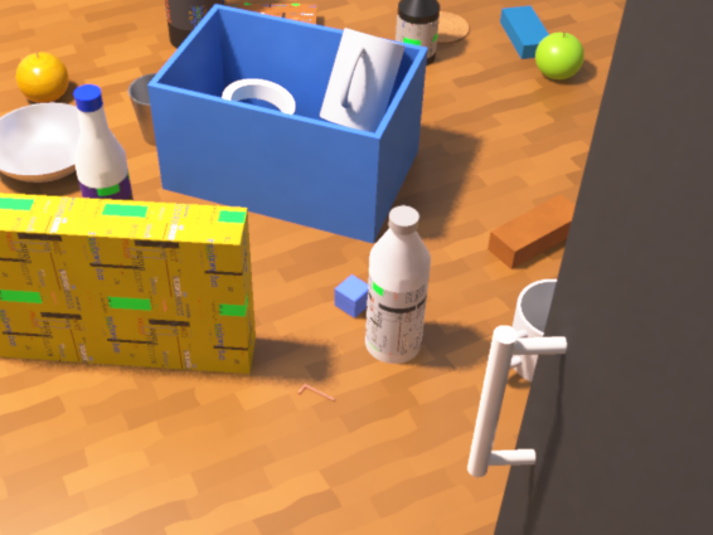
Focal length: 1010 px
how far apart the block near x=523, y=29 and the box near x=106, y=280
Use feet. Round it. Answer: 3
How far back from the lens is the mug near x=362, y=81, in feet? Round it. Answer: 4
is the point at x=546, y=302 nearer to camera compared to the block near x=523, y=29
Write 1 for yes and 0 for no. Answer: 1
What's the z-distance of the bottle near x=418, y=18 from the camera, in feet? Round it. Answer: 5
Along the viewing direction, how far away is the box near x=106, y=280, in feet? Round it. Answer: 3
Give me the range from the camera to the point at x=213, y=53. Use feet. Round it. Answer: 5
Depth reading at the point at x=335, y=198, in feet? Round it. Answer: 4
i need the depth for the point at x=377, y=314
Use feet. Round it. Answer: 4
